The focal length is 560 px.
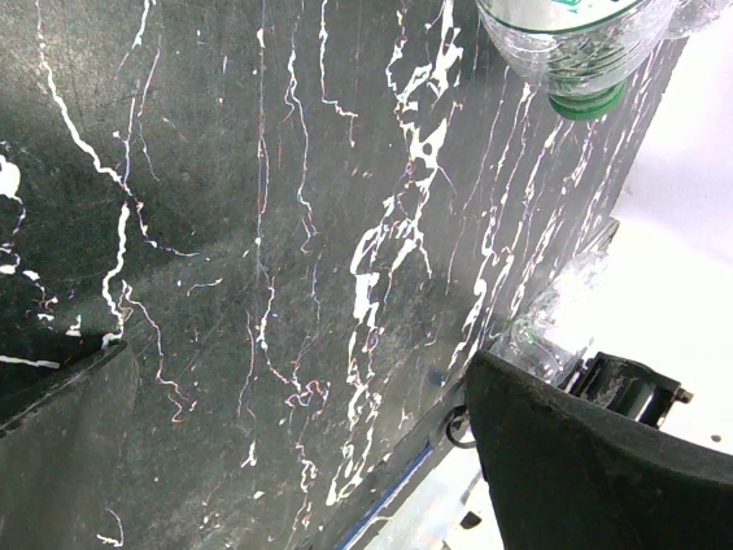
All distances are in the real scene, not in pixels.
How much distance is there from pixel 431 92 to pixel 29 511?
18.7 cm

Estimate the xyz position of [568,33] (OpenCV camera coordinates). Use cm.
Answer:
(6.0, -7.2, 17.5)

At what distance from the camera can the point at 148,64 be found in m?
0.11

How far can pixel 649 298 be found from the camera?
79.0cm

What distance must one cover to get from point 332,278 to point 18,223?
12.8 centimetres

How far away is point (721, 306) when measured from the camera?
2.429 ft

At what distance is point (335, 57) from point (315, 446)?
0.19 m

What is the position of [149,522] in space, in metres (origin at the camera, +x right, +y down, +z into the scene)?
(-0.077, 0.088, 0.189)

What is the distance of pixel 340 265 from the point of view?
0.22 meters

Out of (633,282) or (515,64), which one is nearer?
(515,64)

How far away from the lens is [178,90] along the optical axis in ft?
0.40

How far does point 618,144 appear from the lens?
557 millimetres

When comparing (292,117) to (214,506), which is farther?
(214,506)

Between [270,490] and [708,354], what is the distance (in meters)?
0.72

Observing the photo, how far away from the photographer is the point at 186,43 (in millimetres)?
119

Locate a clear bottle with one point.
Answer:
(576, 31)

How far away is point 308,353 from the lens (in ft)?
0.76

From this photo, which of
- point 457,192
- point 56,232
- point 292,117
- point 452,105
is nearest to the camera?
point 56,232
